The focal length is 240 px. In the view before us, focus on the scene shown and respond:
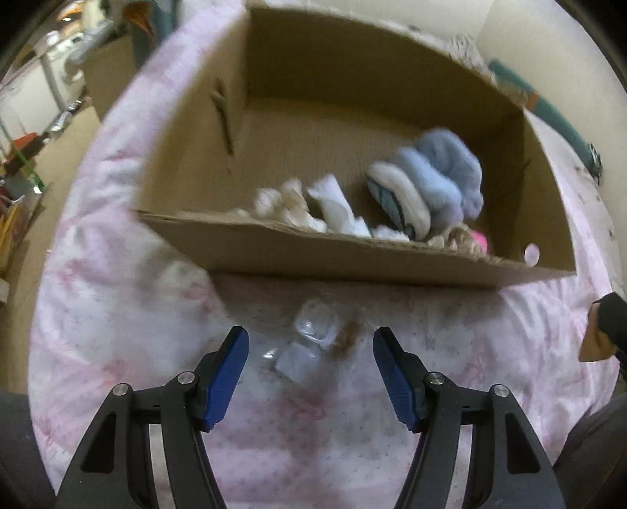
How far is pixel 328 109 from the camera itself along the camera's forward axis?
0.649 feet

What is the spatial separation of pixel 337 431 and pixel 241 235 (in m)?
0.120

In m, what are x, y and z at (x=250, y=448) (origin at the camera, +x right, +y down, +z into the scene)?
(-0.034, 0.101, 0.104)

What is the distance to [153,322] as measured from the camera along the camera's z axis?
11.8cm

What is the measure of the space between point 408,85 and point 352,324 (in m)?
0.211

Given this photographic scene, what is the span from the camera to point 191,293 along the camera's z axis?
0.130 m

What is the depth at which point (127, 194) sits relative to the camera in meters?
0.152

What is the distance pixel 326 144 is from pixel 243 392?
0.639ft

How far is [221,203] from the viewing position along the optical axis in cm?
15.7

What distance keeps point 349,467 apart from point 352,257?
4.89 inches

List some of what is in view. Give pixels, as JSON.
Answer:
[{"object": "clear crinkly packet", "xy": [310, 341]}]

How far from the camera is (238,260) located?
0.108 metres

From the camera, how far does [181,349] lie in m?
0.116

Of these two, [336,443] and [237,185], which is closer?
[336,443]

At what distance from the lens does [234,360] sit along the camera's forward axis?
0.297ft

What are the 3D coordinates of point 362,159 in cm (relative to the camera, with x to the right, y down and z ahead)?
(4.5, -9.3, 19.1)

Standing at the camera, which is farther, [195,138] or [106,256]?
[106,256]

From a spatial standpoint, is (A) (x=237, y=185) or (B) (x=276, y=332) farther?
(A) (x=237, y=185)
